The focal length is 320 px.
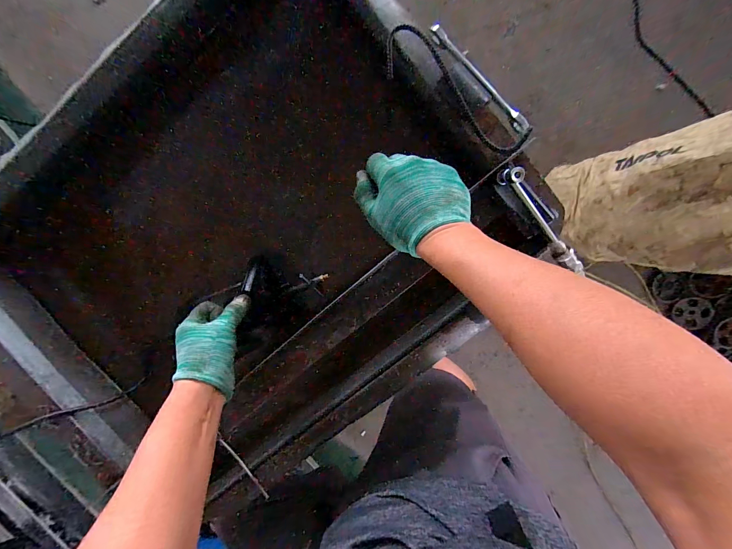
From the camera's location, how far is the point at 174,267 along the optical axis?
0.60 meters

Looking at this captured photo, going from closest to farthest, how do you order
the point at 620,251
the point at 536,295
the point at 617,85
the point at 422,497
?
the point at 536,295, the point at 422,497, the point at 620,251, the point at 617,85

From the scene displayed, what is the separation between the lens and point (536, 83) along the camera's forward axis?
112.4 centimetres

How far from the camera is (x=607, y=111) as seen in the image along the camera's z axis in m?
1.05

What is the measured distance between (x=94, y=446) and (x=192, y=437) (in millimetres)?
299

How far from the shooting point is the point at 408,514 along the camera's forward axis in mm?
358

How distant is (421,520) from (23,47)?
194.4cm

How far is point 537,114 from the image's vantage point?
3.749 feet

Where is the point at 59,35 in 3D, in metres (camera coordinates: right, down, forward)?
(-1.192, -0.927, 1.223)

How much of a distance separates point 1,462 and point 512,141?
0.89 m

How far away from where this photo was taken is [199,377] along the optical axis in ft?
1.16

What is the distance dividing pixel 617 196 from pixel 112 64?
1082 millimetres

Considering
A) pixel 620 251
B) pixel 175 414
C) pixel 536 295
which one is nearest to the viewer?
pixel 536 295

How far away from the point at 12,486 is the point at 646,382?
0.84m

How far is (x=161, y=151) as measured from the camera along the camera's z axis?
513 mm

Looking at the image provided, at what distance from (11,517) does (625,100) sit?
174.8cm

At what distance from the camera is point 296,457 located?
46.8cm

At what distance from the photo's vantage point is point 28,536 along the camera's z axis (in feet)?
1.69

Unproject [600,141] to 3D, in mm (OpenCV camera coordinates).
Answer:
(796, -452, 1078)

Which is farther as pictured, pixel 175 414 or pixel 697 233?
pixel 697 233

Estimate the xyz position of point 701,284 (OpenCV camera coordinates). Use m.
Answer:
(1.093, 0.032, 1.034)

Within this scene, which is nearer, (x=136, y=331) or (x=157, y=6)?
(x=157, y=6)

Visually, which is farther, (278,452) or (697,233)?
(697,233)
